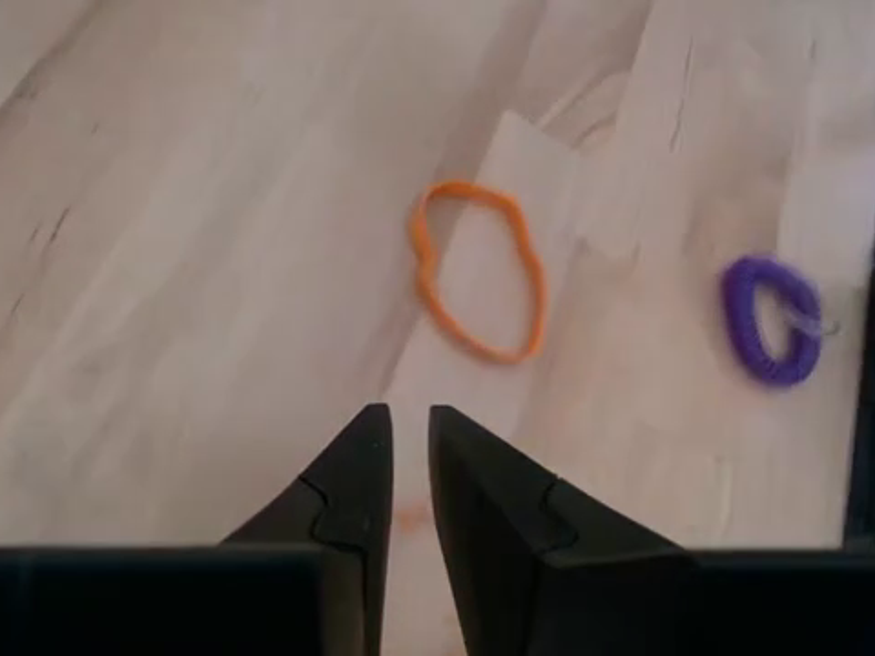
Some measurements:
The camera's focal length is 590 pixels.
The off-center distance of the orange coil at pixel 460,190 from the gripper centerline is 2.5 cm right.
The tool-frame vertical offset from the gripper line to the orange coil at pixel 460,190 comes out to 3.2 cm up.
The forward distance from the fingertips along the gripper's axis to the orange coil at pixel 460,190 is 11.7 cm.
